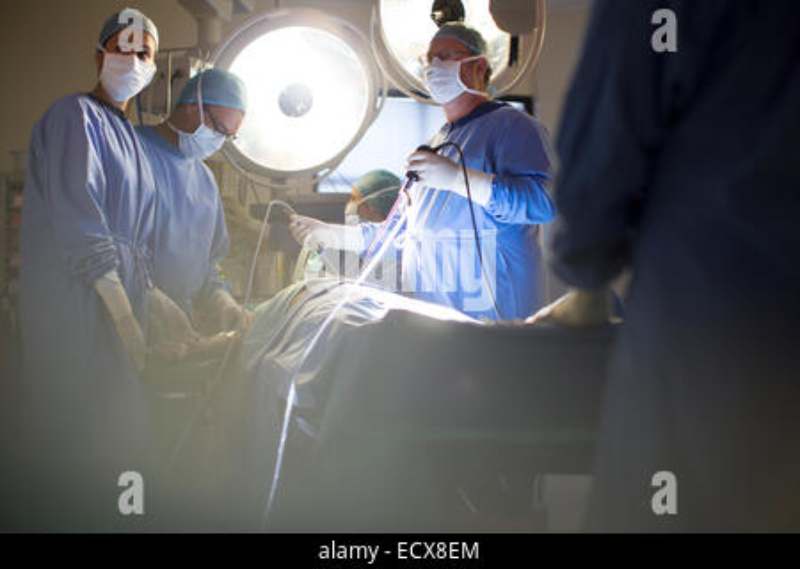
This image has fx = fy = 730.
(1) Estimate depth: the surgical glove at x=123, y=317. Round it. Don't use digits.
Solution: One hundred ninety-three centimetres.
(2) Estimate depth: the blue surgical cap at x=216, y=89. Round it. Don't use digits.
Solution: Two hundred twenty-nine centimetres.
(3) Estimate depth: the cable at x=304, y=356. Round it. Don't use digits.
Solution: One hundred eighty-seven centimetres.
